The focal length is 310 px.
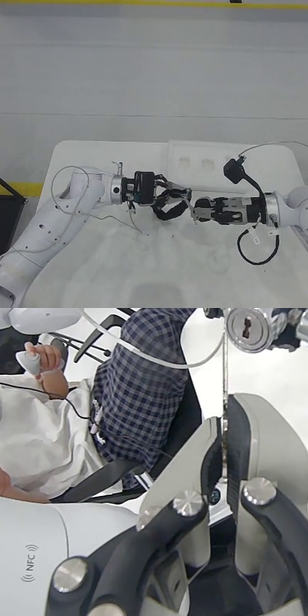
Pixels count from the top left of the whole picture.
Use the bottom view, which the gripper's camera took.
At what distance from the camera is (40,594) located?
362 mm

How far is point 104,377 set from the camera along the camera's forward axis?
967 millimetres

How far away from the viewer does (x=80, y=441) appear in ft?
2.865

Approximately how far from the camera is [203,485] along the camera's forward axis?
101mm

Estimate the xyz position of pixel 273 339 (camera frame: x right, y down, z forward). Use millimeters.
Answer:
(40, -42, 98)

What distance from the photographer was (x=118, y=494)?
1029 millimetres

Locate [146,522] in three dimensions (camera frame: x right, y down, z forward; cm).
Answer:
(-0.2, 1.6, 8.7)

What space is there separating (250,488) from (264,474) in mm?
13

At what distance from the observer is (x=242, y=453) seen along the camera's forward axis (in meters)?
0.102

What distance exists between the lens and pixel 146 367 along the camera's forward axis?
2.201ft

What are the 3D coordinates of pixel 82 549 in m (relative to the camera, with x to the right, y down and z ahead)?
(-0.082, 0.101, 0.410)

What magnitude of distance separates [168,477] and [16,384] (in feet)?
3.271

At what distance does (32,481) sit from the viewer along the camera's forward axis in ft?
2.987

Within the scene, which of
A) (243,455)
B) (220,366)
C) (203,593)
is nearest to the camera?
(243,455)

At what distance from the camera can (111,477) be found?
0.769 metres

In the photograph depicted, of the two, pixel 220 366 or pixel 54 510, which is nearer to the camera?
pixel 54 510

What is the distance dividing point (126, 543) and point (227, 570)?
2.697 feet

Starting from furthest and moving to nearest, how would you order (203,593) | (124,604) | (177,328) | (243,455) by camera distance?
(203,593)
(177,328)
(243,455)
(124,604)

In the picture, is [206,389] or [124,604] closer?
[124,604]

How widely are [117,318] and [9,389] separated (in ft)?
1.256

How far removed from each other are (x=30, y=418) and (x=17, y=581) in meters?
0.643

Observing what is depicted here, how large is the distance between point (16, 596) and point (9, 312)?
374 millimetres
